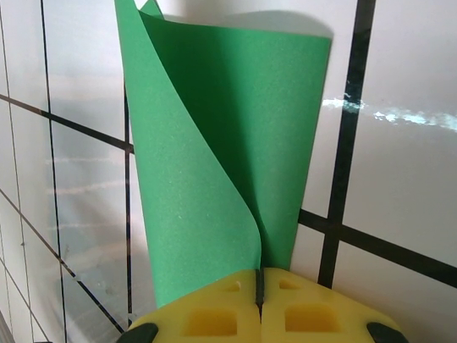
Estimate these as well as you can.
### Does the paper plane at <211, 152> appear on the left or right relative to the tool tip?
Left.

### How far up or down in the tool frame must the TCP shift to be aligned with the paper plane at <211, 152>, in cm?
Up 3.5 centimeters.

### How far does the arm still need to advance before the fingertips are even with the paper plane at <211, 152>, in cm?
1.4 centimeters.

